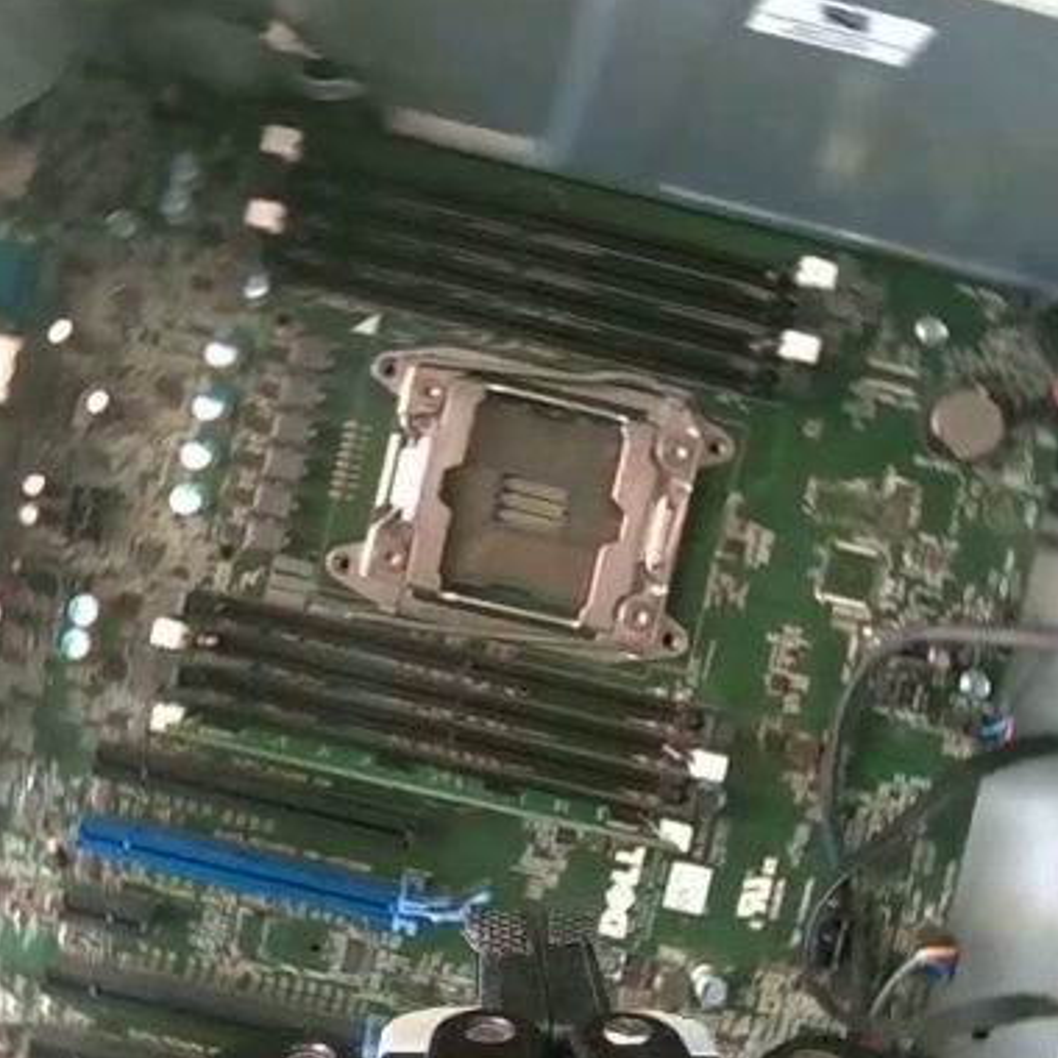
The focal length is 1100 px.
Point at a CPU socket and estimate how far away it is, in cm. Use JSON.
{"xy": [533, 494], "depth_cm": 31.1}
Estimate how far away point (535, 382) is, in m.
0.311
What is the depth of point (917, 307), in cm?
31.6
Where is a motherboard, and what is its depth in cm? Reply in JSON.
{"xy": [455, 516], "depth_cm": 30.9}
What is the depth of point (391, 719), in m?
0.308
